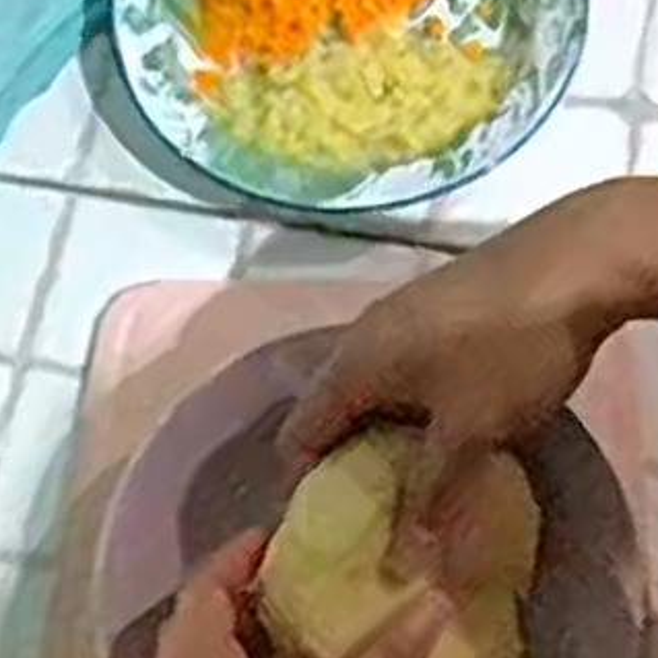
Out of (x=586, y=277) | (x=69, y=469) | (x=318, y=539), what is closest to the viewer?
(x=586, y=277)

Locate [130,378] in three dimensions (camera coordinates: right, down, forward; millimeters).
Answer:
(-85, 21, 608)

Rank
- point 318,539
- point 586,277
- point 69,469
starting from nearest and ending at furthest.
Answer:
point 586,277 < point 318,539 < point 69,469

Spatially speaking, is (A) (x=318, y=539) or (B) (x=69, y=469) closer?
(A) (x=318, y=539)

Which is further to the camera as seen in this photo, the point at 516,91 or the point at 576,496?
the point at 516,91

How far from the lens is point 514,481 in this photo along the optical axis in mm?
540

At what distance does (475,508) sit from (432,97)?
0.198 metres

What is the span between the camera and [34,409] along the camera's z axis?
60.9cm

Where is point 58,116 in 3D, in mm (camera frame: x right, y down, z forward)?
(-126, -99, 656)

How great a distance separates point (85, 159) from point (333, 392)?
20.2 cm

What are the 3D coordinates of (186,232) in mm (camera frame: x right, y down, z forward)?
(-64, -44, 636)

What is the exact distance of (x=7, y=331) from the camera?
61.9 centimetres

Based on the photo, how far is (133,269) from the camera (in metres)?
0.630

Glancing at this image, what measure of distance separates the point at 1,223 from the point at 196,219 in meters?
0.089

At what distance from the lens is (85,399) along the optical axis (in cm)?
61.0

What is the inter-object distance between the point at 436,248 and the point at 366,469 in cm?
14.9

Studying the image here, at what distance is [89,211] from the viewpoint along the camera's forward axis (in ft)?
2.088

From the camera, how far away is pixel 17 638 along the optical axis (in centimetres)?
58.3

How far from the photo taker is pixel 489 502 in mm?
537

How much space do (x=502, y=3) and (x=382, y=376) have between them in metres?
0.233

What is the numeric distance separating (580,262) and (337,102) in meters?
0.208

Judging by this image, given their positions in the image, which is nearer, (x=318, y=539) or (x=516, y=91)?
(x=318, y=539)

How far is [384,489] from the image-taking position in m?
0.505
